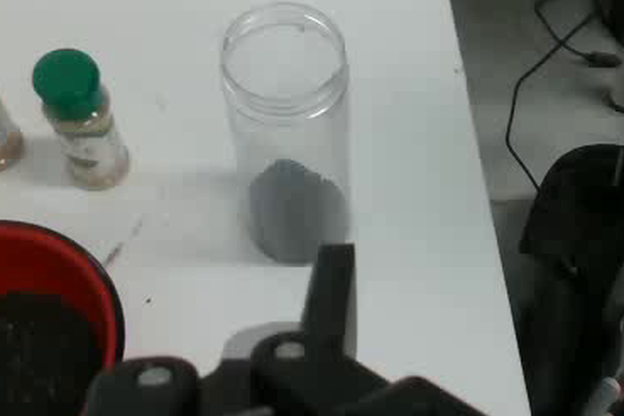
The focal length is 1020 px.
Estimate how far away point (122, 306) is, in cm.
61.8
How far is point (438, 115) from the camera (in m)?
0.704
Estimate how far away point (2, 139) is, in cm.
64.2
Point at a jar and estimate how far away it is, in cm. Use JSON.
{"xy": [283, 49], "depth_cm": 50.6}
